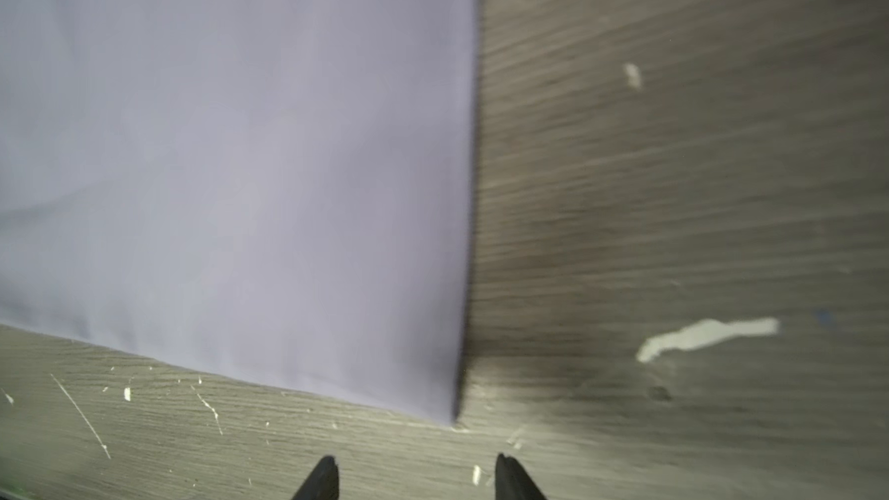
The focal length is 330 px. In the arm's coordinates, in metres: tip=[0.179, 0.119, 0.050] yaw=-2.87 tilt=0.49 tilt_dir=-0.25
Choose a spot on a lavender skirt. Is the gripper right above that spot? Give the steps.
Lavender skirt: pixel (221, 187)
Going straight down, the gripper lands at: (458, 399)
Error right in the picture ≈ -0.105 m
Error up in the picture ≈ 0.075 m
Picture right, in the arm's axes = (cos(yaw), sin(yaw)) = (cos(-2.87), sin(-2.87)) = (-0.963, -0.268)
Picture up, in the arm's axes = (-sin(yaw), cos(yaw)) = (0.268, -0.963)
Move = error right · picture right + error up · picture up = -0.105 · (-0.963, -0.268) + 0.075 · (0.268, -0.963) = (0.121, -0.044) m
New position = tip + move = (0.179, 0.119) + (0.121, -0.044) = (0.300, 0.075) m
Distance to move = √(0.121² + (-0.044)²) = 0.129 m
Lined up (within 0.02 m)? 0.129 ≥ 0.02, so no
